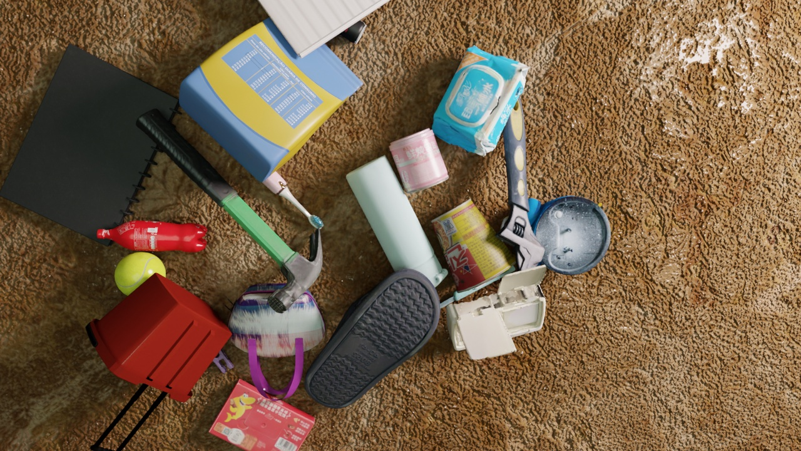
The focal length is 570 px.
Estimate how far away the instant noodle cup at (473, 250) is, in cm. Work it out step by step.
Edge pixels: (454, 207), (489, 278)
Real size ≈ 11.5 cm
Size in pixels = √((489 − 454)² + (278 − 207)²) = 79 px
Distance = focal length × real size / size in pixels = 570 × 11.5 / 79 = 83.0 cm
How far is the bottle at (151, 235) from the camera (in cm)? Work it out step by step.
Edge pixels: (96, 235), (205, 240)
Real size ≈ 15.3 cm
Size in pixels = √((205 − 96)² + (240 − 235)²) = 109 px
Distance = focal length × real size / size in pixels = 570 × 15.3 / 109 = 80.0 cm
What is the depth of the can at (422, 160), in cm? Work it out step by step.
Edge pixels: (409, 135), (428, 188)
Real size ≈ 8.0 cm
Size in pixels = √((428 − 409)² + (188 − 135)²) = 56 px
Distance = focal length × real size / size in pixels = 570 × 8.0 / 56 = 81.4 cm
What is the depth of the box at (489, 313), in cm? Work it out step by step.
Edge pixels: (447, 323), (546, 271)
Real size ≈ 15.7 cm
Size in pixels = √((546 − 447)² + (323 − 271)²) = 112 px
Distance = focal length × real size / size in pixels = 570 × 15.7 / 112 = 79.9 cm
